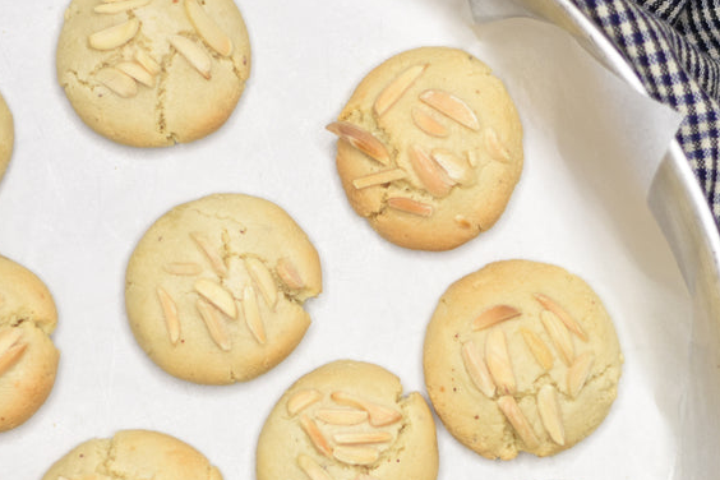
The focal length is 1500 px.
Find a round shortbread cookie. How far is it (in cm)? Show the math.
Pixel: (429, 148)
Edge pixels: (421, 248), (438, 46)
Apparent size = √((438 - 421)² + (248 - 46)²) = 203 px
Real size ≈ 5.9 cm
Depth = focal length · real size / apparent size = 1500 · 5.9 / 203 = 43.6 cm
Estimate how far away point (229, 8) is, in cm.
43.9
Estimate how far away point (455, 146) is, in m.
0.436
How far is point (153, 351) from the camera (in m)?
0.438
